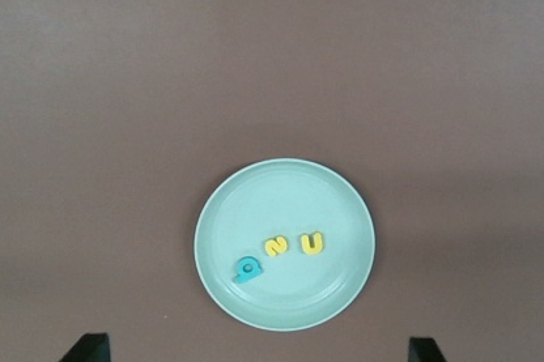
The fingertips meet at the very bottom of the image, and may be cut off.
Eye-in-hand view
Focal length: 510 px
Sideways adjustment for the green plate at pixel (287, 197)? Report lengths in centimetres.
Right 0.3 centimeters

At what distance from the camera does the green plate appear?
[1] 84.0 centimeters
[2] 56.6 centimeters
2

